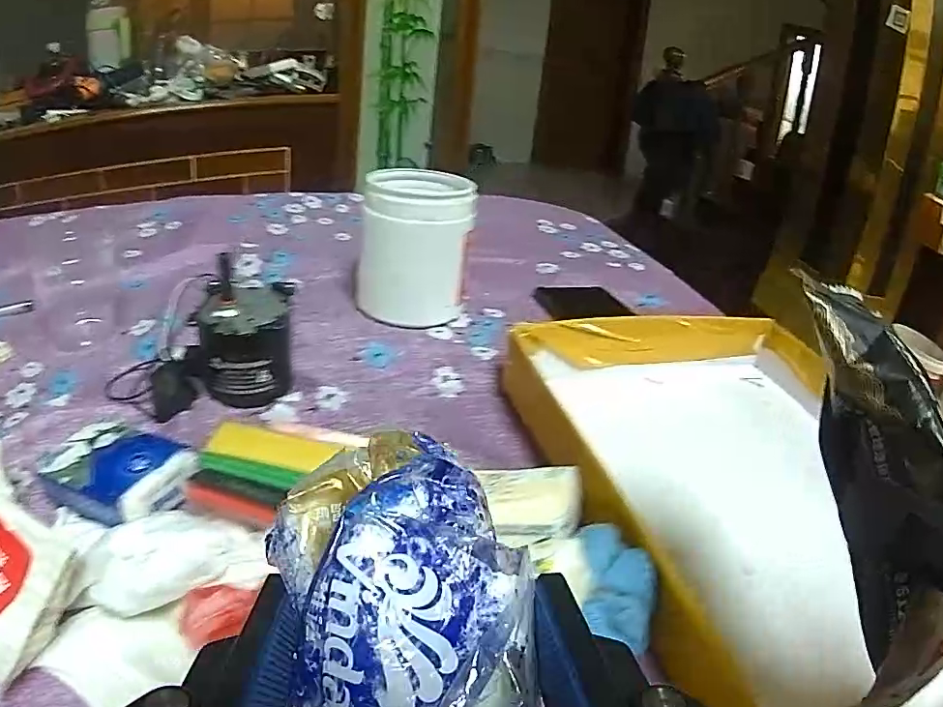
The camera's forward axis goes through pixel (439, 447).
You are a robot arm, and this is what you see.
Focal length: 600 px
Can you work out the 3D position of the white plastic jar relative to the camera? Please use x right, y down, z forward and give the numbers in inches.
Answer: (0.1, -5.2, 16.0)
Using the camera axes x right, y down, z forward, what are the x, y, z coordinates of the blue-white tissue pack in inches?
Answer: (0.0, 1.3, 3.8)
